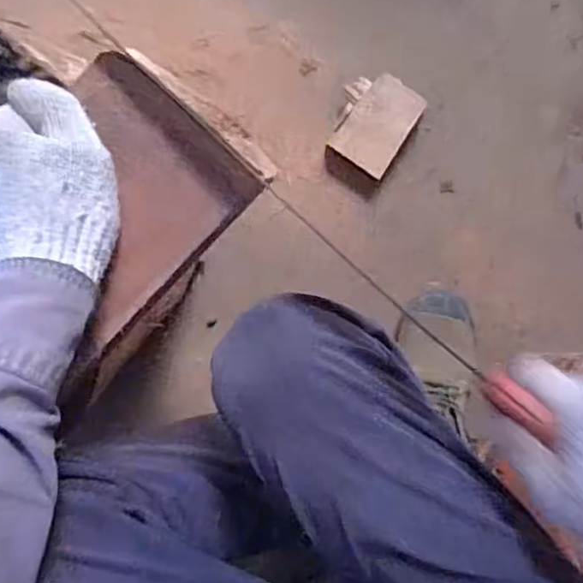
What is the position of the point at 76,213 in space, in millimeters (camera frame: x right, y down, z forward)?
(-118, -43, 357)

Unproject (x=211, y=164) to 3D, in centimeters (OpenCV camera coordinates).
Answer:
(-4.7, -7.7, 38.6)

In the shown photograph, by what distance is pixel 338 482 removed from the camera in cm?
36.9

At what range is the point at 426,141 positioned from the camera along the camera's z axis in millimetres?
786

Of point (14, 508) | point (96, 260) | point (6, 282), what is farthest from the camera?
point (96, 260)

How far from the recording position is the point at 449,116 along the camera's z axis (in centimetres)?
78.1

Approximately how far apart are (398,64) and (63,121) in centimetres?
53.0

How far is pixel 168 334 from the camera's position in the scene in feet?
2.65

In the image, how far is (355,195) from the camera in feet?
2.61

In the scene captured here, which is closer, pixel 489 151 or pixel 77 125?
pixel 77 125

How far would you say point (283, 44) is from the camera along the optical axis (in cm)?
78.6

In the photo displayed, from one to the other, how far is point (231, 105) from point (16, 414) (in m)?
0.58

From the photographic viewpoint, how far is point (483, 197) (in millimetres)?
786

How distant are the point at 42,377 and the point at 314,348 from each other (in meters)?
0.15

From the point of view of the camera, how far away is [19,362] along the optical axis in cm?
31.3

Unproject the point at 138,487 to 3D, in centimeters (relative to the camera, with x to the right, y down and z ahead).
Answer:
(-9.6, 12.6, 40.0)

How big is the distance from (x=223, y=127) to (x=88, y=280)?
12.2 cm

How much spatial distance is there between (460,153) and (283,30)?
0.886 feet

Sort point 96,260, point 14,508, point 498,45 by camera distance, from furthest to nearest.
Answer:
point 498,45
point 96,260
point 14,508

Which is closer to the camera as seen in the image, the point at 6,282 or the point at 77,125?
the point at 6,282

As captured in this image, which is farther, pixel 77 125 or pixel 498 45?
pixel 498 45

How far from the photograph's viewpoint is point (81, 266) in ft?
1.17

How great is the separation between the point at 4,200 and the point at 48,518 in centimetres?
17.0
